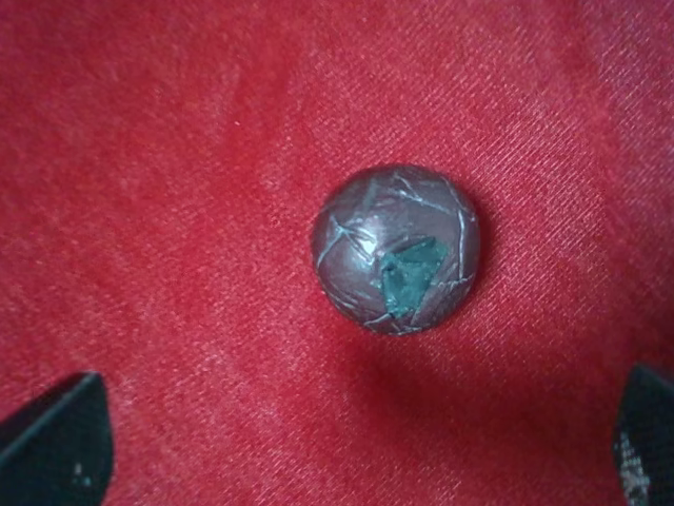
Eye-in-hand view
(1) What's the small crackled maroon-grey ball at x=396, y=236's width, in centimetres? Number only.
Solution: 5.2
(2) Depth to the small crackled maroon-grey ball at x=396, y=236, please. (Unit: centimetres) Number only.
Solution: 18.7
